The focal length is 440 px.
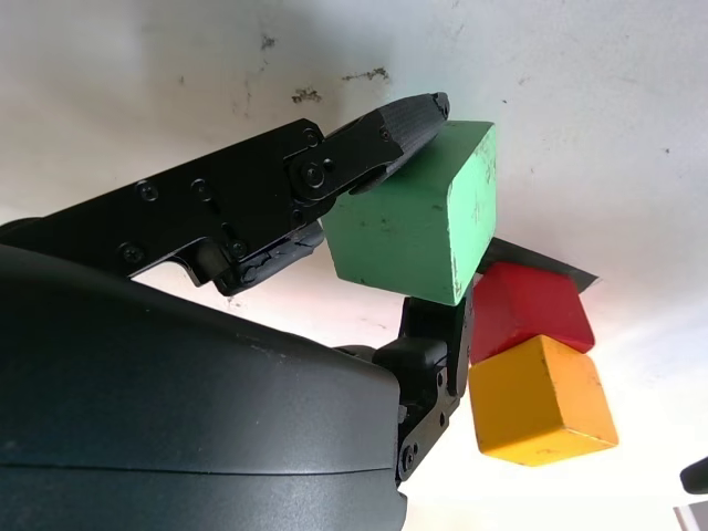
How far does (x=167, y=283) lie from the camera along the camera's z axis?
258mm

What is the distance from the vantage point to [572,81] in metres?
0.17

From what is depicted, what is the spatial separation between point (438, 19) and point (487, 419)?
0.585ft

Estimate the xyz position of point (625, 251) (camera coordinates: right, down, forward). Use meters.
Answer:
(0.145, -0.008, 0.238)

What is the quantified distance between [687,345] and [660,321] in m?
0.05

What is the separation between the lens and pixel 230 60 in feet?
0.53

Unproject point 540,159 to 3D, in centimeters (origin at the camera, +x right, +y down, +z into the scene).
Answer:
(7.9, -4.8, 19.4)

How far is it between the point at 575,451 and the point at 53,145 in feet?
0.91

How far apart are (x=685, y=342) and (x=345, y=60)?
30.9 centimetres

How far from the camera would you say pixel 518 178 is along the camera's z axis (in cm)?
20.2

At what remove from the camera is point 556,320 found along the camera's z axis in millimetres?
222

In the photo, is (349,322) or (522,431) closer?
(522,431)

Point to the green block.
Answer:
(415, 216)

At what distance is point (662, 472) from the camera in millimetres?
563

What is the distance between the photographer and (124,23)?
0.500 feet

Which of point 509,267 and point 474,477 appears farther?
point 474,477

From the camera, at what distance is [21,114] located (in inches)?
7.04

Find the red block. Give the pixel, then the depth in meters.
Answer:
(526, 311), 0.219 meters

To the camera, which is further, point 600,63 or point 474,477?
point 474,477
